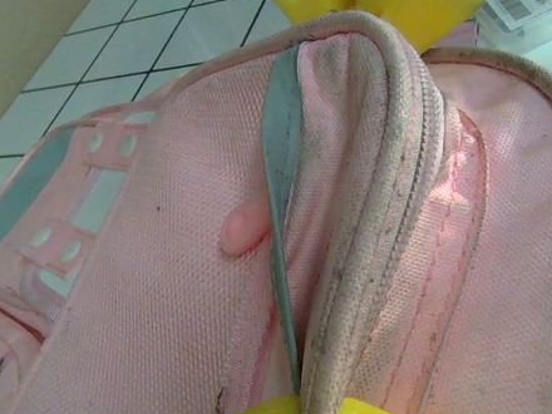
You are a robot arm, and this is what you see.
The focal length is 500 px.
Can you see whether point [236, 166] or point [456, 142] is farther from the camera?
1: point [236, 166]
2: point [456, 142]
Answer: 1
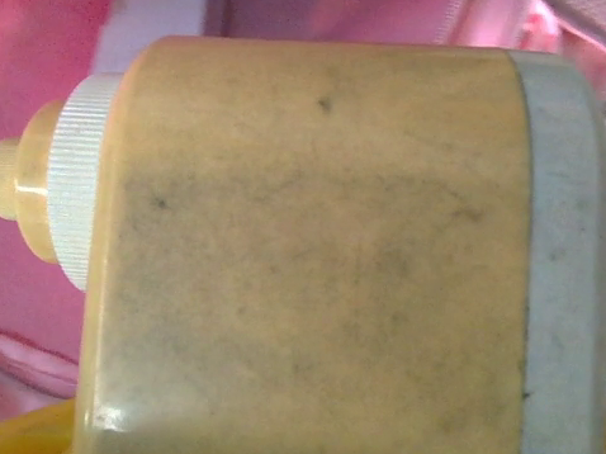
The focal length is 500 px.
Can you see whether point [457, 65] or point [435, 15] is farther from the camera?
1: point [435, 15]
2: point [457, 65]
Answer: 1
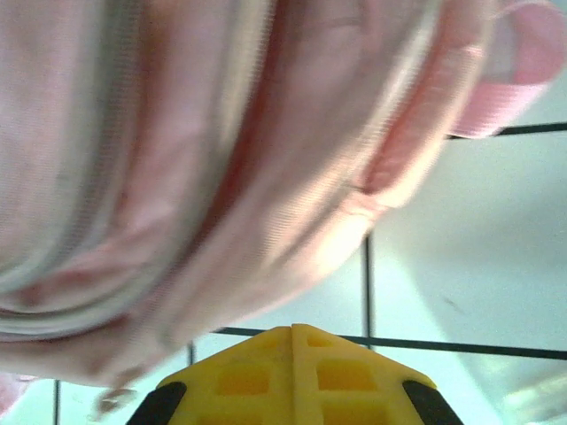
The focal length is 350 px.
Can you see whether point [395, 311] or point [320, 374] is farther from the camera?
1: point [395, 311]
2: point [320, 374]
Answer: 1
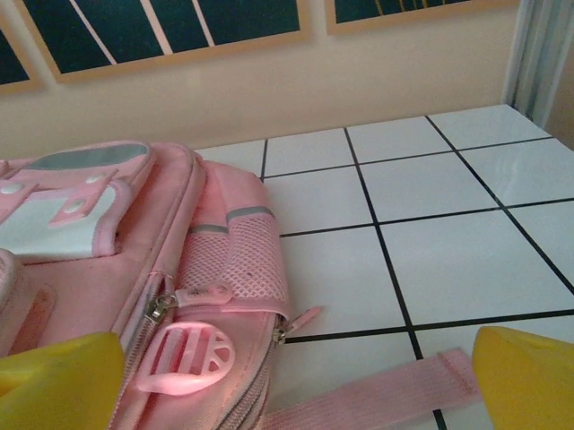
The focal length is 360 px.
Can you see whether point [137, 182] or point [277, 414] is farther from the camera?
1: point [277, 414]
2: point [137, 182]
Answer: 2
